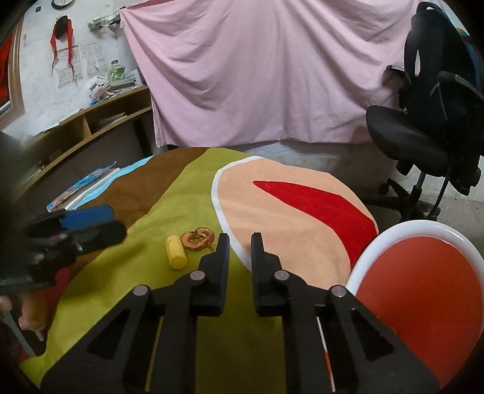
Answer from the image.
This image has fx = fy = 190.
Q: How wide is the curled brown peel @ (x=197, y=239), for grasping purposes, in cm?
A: I'd estimate 2.8 centimetres.
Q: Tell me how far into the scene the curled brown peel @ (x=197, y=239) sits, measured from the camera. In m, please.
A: 0.151 metres or so.
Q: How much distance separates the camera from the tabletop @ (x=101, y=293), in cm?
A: It's roughly 10.8 centimetres from the lens.
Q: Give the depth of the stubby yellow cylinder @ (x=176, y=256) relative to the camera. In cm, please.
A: I'd estimate 12.8 centimetres.
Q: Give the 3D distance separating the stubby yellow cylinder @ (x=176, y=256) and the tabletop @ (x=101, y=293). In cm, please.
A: Looks like 8.2 centimetres.
